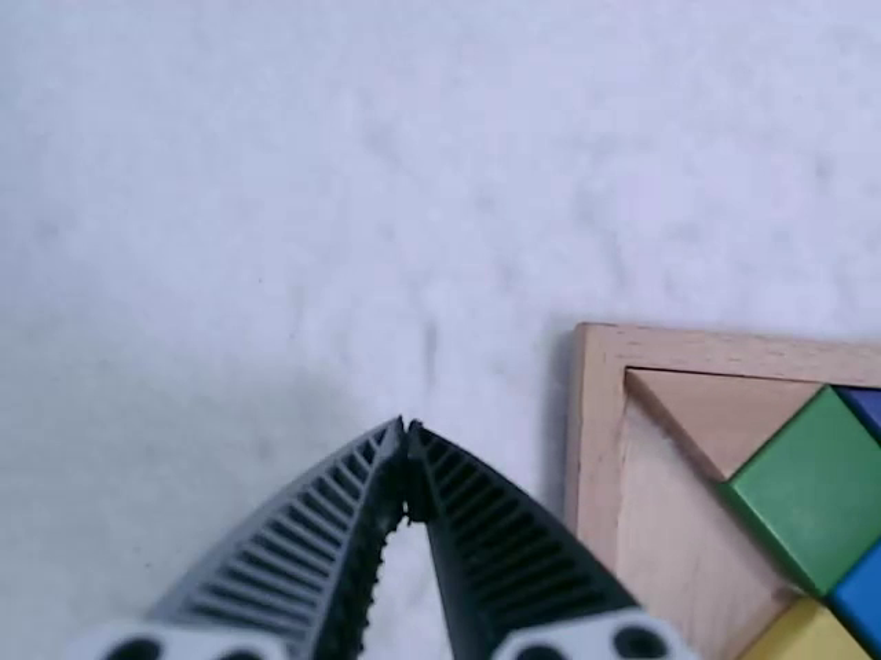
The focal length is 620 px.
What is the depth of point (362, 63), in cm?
14.9
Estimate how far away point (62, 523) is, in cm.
13.3
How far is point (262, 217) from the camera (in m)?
0.14
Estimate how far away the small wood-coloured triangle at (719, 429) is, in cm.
13.8
